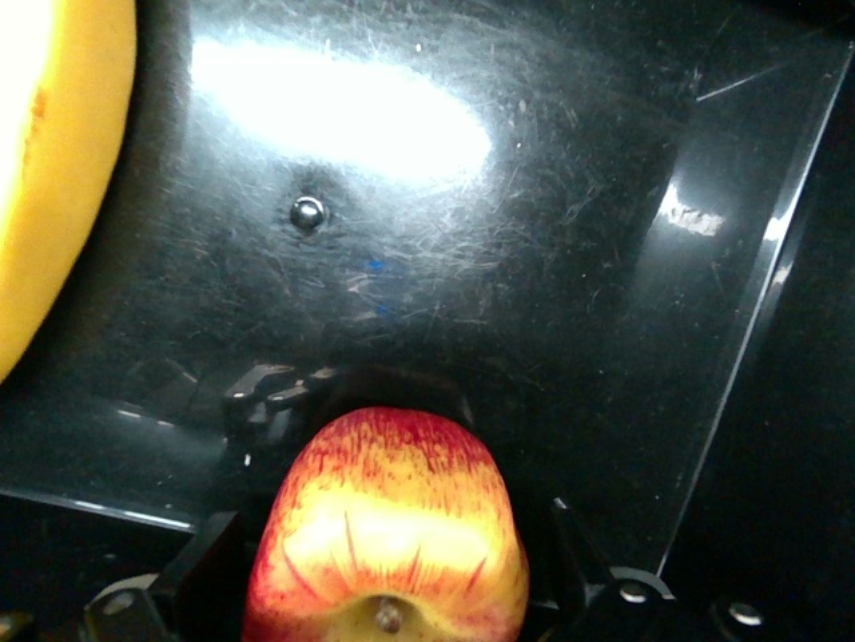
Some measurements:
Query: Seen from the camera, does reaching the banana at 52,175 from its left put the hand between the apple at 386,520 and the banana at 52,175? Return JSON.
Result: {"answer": "no"}
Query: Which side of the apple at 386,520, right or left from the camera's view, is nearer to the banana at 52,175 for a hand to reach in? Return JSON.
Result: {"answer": "left"}
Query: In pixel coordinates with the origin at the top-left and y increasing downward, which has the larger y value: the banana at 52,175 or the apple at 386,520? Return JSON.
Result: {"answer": "the apple"}
